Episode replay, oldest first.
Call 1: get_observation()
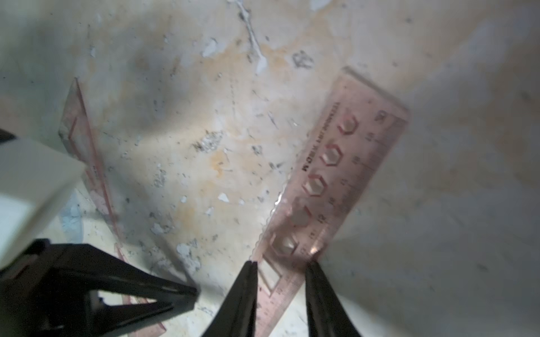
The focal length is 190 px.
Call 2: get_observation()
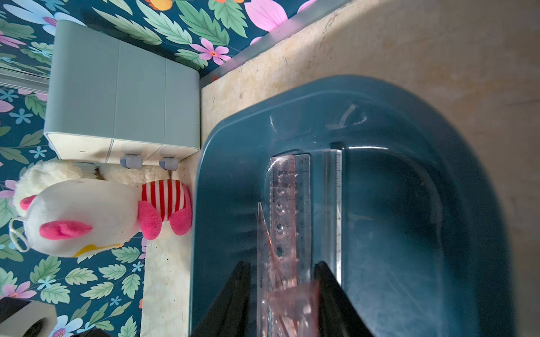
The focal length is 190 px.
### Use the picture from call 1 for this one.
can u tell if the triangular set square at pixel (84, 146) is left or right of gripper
I'd say left.

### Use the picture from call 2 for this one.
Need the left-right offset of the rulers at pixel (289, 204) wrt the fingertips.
About 9 millimeters right, I think.

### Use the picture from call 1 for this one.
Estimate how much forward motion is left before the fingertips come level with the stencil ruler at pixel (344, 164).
Around 9 millimeters to go.

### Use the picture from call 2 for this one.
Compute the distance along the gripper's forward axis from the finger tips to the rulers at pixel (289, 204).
Something like 70 millimeters.

